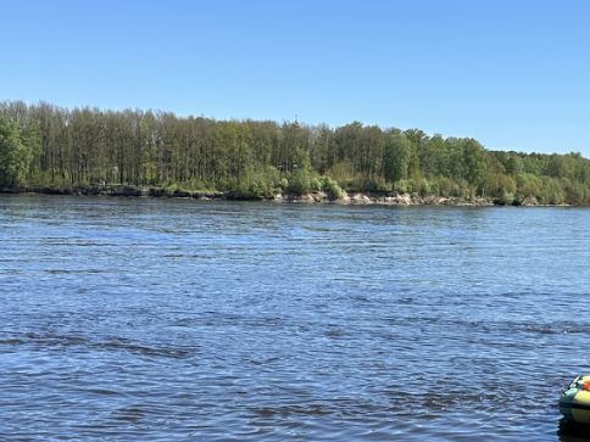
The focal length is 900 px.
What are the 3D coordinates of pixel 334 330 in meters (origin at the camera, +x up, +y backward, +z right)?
(-3.44, -28.53, 1.29)

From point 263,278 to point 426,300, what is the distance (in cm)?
972

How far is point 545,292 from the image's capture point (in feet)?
131

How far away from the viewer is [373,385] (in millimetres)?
20662

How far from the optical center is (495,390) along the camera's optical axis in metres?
20.1

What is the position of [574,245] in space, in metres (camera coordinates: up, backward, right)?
(-2.11, -72.53, 23.16)

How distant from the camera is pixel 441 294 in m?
38.3

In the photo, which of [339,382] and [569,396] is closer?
[569,396]

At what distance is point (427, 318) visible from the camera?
102 ft

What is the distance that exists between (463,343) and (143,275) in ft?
68.6

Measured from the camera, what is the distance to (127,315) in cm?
3130

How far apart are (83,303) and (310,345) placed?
11233 millimetres

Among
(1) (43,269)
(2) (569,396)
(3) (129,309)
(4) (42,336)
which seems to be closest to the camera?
(2) (569,396)

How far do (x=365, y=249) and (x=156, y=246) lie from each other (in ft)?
45.2

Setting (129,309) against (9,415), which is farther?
(129,309)

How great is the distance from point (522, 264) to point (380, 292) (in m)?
18.3

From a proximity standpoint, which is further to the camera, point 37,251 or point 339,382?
point 37,251

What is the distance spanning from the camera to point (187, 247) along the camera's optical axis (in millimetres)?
60160

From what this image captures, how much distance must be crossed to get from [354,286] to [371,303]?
549 centimetres

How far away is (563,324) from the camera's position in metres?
30.2

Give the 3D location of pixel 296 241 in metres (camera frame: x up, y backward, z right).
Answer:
(-1.53, -67.22, 0.27)

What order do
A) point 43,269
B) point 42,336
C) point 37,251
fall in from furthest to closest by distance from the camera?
point 37,251, point 43,269, point 42,336

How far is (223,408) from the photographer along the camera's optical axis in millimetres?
18627
